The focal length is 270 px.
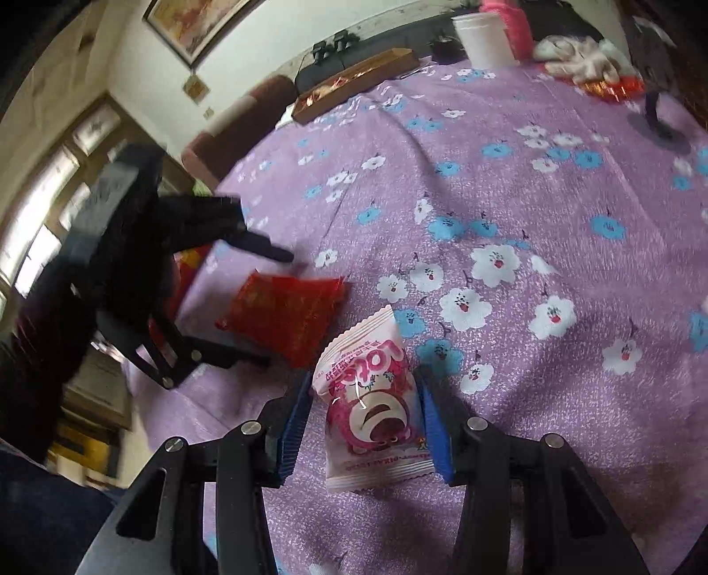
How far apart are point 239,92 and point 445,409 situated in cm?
261.1

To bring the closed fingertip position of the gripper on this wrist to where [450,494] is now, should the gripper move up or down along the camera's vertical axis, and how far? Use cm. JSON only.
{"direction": "down", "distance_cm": 4.3}

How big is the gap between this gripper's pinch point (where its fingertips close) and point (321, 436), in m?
0.039

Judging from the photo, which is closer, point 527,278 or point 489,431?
point 489,431

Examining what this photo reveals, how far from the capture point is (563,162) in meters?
0.139

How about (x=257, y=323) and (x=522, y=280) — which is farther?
(x=257, y=323)

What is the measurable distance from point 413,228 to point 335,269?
0.203 ft

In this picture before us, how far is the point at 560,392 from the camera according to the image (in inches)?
3.34

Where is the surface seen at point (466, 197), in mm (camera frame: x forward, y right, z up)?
(167, 72, 74)

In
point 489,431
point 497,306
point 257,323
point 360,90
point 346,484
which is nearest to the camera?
point 489,431

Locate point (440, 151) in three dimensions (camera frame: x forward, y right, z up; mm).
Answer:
(209, 70, 137)

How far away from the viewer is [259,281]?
20.5 cm

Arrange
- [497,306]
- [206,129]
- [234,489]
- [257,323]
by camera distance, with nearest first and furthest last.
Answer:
[234,489], [497,306], [257,323], [206,129]

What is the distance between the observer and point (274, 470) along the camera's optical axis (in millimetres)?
61

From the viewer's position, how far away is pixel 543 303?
0.325 ft

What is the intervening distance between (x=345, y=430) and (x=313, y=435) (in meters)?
0.049

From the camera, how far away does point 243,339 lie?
7.52 inches

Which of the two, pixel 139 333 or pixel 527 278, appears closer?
pixel 527 278

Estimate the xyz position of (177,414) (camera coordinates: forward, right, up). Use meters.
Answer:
(0.201, -0.175, -0.105)

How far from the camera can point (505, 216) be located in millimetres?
145

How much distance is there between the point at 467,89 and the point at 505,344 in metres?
0.347

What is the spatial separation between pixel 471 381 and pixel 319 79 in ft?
5.918

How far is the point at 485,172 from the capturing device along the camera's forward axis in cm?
17.1

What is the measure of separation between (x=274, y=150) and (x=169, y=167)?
10.699 feet

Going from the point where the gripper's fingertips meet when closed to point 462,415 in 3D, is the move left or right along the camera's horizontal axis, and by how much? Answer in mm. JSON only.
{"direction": "right", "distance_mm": 32}

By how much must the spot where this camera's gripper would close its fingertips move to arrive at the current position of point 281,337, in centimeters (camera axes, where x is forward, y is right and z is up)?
(3.6, -5.1, 1.6)

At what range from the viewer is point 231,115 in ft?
3.873
